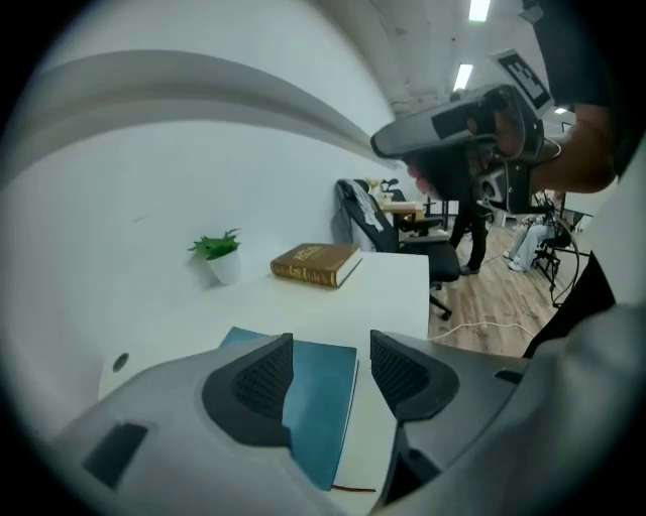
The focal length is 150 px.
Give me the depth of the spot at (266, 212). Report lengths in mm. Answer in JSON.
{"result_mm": 630}
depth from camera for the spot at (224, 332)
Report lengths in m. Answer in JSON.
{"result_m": 0.261}
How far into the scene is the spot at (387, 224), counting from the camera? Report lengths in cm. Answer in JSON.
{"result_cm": 122.3}
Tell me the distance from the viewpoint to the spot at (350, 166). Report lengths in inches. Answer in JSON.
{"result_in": 50.5}
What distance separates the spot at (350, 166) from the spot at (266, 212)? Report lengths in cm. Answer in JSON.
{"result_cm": 103.8}
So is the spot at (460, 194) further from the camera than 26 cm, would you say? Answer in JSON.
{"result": false}
